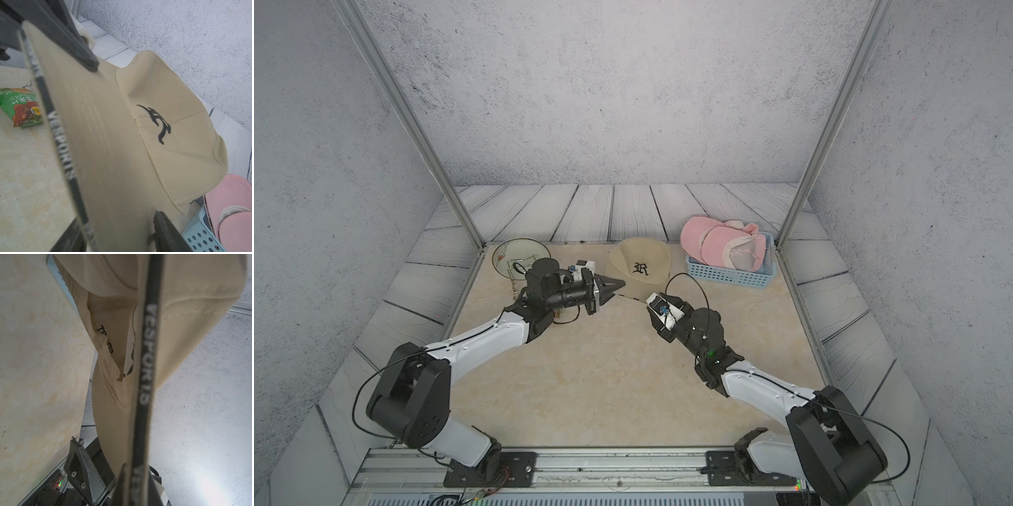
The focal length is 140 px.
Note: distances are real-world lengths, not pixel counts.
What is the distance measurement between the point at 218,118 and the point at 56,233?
47.6 cm

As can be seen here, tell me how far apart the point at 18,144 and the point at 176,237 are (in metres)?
0.345

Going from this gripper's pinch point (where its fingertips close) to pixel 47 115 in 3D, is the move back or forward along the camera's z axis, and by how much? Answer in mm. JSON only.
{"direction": "back", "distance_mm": 40}

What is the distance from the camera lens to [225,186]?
35.0 centimetres

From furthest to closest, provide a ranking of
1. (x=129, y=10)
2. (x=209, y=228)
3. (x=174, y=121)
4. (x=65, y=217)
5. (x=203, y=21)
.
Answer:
(x=129, y=10)
(x=203, y=21)
(x=209, y=228)
(x=65, y=217)
(x=174, y=121)

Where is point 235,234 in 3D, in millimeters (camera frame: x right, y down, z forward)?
(229, 211, 289)

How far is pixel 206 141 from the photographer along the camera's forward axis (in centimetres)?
20.0

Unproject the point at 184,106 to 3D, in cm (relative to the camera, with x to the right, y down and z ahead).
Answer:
(8.5, -2.6, 21.1)

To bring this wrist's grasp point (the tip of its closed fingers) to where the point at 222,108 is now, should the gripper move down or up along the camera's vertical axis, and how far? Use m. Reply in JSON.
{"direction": "up", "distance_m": 0.102}

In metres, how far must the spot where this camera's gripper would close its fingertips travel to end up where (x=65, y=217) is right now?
0.202

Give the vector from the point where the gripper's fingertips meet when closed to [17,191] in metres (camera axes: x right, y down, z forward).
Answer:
(-0.186, 0.050, 0.139)

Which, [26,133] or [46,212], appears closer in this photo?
[46,212]

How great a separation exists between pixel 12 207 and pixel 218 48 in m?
0.574

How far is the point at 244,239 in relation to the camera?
0.946 feet

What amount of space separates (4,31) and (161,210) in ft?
0.471

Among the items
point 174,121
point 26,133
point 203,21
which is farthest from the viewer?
point 203,21

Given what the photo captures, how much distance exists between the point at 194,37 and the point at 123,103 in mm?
412

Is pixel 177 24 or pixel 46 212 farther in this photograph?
pixel 177 24

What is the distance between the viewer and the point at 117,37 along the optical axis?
1.933 ft

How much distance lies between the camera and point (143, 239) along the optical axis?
73 millimetres

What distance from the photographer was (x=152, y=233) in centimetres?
8.2

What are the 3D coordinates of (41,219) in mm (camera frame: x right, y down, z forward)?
(-139, 143, 219)

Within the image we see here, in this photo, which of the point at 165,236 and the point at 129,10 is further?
the point at 129,10

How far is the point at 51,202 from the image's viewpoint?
244 mm

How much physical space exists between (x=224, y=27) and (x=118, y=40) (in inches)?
14.37

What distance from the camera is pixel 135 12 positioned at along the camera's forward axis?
530mm

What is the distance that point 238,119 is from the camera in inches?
16.03
